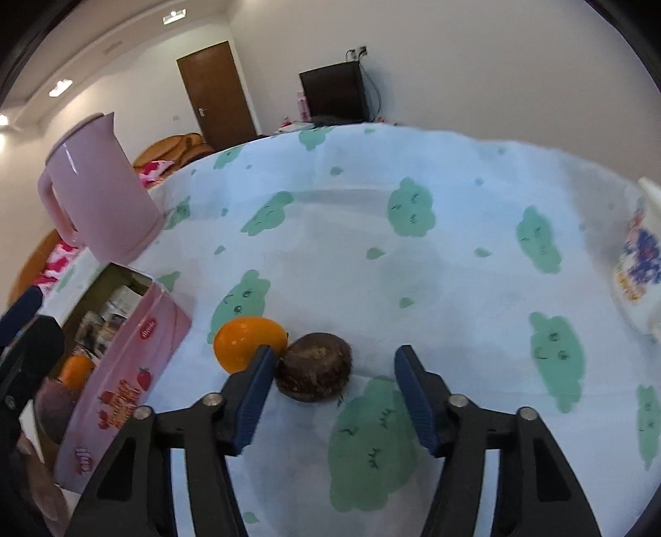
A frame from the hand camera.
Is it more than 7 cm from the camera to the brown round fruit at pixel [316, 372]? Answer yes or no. Yes
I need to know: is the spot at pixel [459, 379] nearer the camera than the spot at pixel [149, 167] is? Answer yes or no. Yes
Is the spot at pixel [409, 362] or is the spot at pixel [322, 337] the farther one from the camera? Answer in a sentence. My answer is the spot at pixel [322, 337].
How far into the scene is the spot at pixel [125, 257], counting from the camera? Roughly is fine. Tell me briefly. Close to 27 cm.
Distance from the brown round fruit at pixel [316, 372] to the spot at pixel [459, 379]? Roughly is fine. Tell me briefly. Just about 7 cm.
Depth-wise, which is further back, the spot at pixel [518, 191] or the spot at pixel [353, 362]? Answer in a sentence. That would be the spot at pixel [518, 191].
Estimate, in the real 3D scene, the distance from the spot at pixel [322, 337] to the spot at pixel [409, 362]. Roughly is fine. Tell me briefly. Roughly 5 cm in a straight line.
